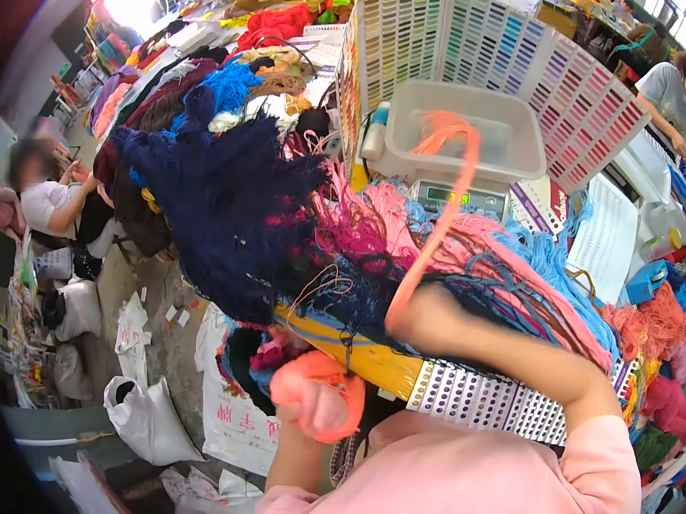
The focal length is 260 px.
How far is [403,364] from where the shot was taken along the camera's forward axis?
424 mm

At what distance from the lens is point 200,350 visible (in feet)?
3.628

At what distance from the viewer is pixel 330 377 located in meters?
0.361

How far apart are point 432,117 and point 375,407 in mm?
595

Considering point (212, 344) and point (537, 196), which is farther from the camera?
point (212, 344)

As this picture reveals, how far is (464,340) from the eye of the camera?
28.9 centimetres

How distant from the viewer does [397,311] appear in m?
0.339

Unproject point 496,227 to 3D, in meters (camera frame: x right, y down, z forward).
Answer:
(0.273, -0.053, 0.414)

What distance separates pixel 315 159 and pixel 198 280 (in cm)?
29.2

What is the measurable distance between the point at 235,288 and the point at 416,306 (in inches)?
11.68

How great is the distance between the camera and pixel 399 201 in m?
0.449

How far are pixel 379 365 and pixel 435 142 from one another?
422mm

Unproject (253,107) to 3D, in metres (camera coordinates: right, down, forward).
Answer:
(-0.166, -0.260, 0.394)

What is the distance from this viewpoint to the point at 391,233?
1.434 feet

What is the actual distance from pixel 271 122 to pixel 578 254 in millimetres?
639

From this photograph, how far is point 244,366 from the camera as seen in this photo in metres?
0.800

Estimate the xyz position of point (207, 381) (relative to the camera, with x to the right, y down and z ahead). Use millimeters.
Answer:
(-671, 599, 1054)

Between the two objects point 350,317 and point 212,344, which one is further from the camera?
point 212,344

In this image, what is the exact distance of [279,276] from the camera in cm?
44.2

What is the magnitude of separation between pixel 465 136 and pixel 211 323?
1.247 meters
